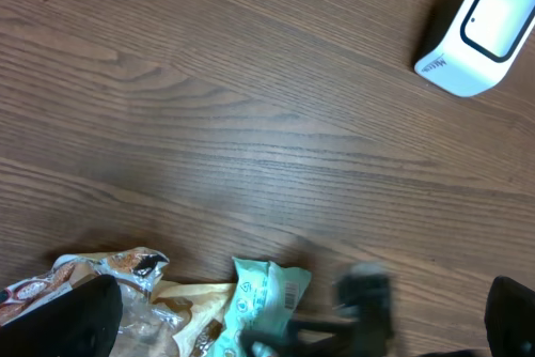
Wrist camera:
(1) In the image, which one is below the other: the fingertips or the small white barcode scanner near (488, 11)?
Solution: the fingertips
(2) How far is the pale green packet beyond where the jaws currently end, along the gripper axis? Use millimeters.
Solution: 183
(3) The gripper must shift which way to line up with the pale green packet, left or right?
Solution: left
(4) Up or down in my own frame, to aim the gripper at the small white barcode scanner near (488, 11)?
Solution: up
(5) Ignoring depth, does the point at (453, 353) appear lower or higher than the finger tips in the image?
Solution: lower
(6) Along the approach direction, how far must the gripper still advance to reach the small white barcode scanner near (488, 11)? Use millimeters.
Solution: 331
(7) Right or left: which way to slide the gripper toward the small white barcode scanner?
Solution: right
